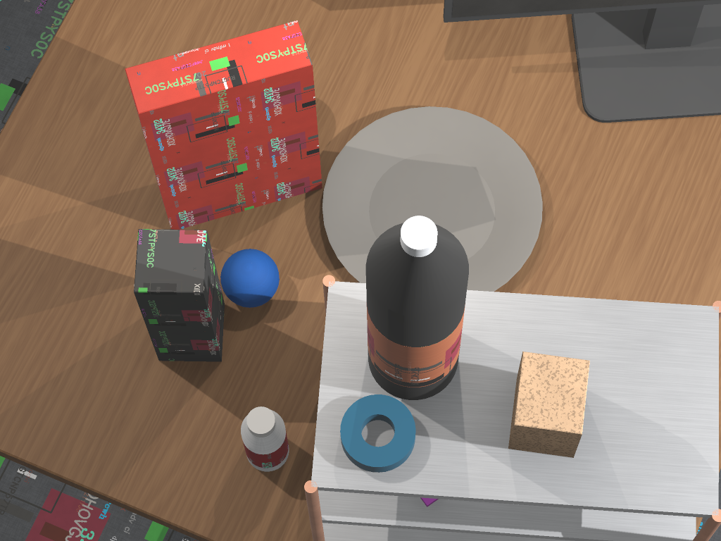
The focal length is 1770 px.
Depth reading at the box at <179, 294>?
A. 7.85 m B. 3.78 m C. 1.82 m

C

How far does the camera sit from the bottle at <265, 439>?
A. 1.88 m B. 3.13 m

A

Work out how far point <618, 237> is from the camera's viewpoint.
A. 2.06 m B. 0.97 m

A

